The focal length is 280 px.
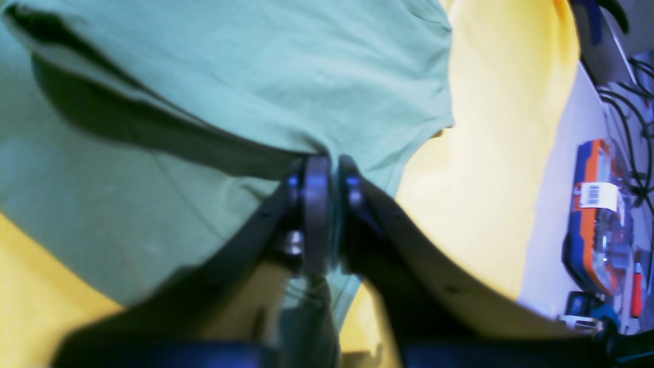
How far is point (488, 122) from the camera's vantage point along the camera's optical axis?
283 mm

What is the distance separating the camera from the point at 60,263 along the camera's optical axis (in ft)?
0.392

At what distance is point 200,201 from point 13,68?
85 mm

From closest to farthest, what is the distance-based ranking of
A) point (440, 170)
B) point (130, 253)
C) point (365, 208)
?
point (365, 208), point (130, 253), point (440, 170)

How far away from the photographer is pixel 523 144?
31.4 cm

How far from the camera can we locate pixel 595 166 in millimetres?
357

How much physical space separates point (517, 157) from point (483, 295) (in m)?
0.309

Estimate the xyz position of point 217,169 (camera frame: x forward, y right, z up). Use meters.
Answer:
(0.138, -0.055, 0.007)

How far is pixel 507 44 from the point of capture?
31.2cm

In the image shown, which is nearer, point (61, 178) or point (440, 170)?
point (61, 178)

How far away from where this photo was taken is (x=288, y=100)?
156mm

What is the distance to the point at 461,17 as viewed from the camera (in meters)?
0.273

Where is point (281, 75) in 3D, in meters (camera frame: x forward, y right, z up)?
(0.155, -0.026, 0.060)

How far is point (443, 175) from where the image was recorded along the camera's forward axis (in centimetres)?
24.6

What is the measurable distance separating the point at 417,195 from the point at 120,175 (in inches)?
7.74

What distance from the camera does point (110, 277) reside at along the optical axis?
119 millimetres

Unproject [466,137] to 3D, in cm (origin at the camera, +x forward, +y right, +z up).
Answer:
(26.4, 13.0, 4.5)

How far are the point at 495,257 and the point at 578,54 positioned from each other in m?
0.349

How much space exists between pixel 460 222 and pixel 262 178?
0.191 m

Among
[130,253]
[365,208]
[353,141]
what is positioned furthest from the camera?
[353,141]

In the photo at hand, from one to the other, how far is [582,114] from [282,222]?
20.15 inches

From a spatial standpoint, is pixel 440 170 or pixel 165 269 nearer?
pixel 165 269

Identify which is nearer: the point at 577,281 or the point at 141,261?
the point at 141,261
